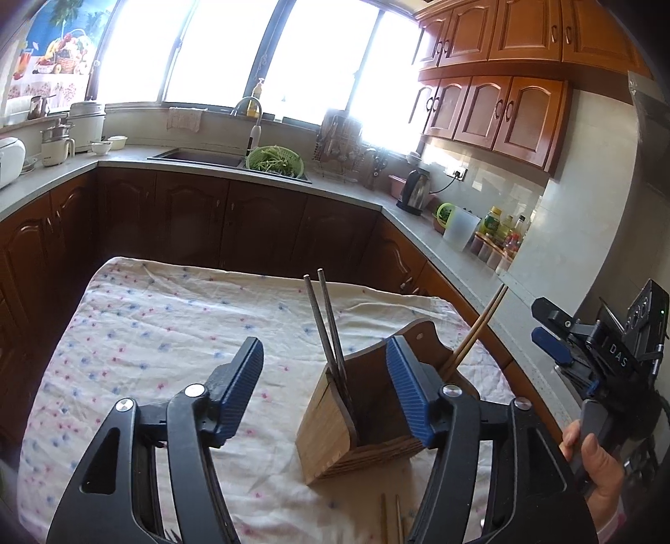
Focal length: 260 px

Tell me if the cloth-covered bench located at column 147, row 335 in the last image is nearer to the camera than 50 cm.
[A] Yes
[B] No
[A] Yes
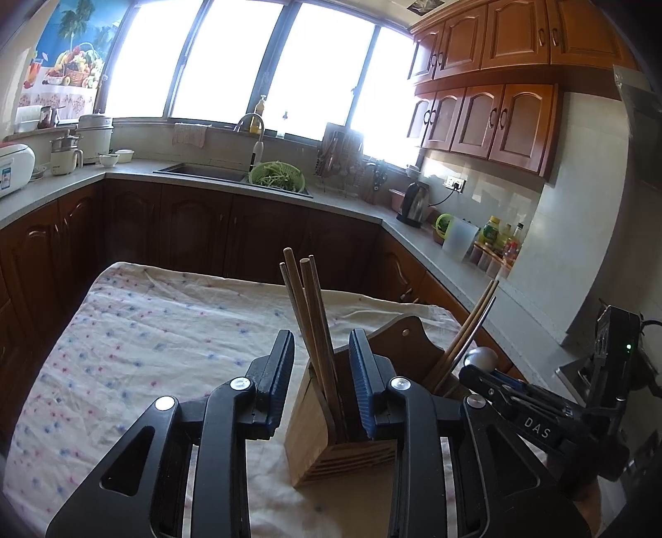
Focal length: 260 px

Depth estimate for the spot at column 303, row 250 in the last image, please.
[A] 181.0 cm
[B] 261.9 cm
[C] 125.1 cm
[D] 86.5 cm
[C] 125.1 cm
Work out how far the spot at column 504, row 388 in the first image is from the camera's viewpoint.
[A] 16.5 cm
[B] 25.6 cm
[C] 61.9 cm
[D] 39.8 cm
[D] 39.8 cm
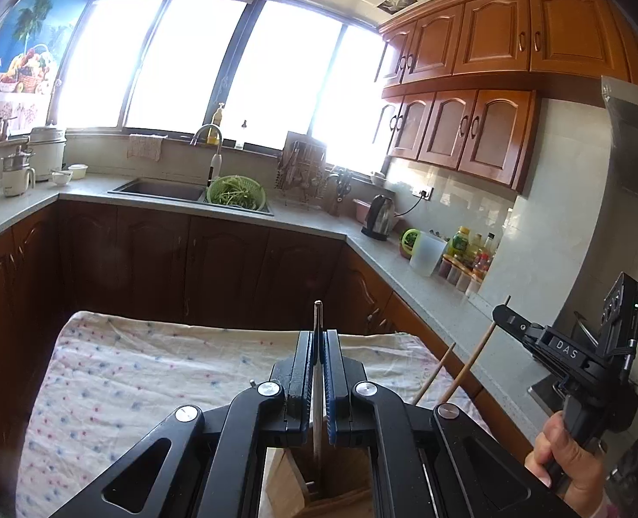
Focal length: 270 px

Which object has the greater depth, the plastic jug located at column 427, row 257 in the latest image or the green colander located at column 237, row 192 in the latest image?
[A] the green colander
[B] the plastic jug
[A] the green colander
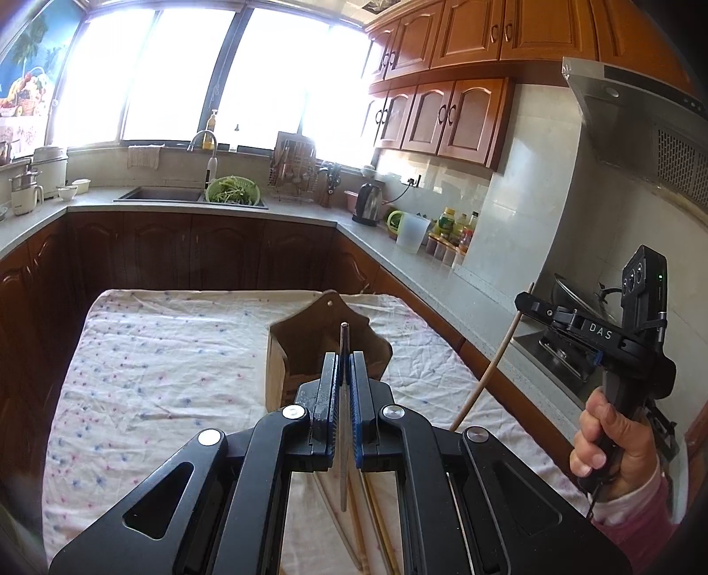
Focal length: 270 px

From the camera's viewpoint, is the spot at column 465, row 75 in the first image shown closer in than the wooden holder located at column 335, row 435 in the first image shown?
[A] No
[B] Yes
[A] No
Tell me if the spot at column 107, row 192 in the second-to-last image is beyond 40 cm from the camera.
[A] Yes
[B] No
[A] Yes
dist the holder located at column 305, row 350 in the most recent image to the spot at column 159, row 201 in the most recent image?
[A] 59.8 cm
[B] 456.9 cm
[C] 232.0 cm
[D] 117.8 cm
[D] 117.8 cm
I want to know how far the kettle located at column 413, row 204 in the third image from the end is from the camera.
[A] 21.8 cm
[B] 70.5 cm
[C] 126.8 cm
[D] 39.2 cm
[C] 126.8 cm
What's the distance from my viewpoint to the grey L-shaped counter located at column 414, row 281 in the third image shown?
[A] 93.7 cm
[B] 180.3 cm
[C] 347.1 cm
[A] 93.7 cm
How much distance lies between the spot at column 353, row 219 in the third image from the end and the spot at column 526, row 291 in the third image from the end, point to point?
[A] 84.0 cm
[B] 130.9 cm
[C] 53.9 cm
[A] 84.0 cm
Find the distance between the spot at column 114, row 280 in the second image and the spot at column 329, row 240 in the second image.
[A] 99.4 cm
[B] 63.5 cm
[A] 99.4 cm
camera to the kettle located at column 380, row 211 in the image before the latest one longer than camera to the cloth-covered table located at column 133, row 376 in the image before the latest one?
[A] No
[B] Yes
[B] Yes
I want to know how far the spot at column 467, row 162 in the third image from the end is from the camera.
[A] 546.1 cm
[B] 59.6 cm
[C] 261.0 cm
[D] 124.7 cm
[D] 124.7 cm
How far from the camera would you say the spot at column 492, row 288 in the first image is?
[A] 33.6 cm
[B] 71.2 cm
[B] 71.2 cm
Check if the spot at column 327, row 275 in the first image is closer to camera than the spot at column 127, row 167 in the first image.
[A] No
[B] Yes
[A] No
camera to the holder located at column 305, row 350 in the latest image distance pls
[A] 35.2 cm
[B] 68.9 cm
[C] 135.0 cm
[A] 35.2 cm
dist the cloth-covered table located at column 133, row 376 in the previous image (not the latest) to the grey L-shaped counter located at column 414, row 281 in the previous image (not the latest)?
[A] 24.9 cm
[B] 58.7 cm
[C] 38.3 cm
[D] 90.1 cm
[D] 90.1 cm
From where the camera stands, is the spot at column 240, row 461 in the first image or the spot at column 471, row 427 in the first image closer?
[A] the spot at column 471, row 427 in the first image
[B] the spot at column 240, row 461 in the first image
[A] the spot at column 471, row 427 in the first image
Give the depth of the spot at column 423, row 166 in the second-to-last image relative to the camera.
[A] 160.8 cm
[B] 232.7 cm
[A] 160.8 cm
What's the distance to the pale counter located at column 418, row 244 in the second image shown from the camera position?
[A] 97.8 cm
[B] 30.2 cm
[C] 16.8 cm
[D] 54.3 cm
[A] 97.8 cm
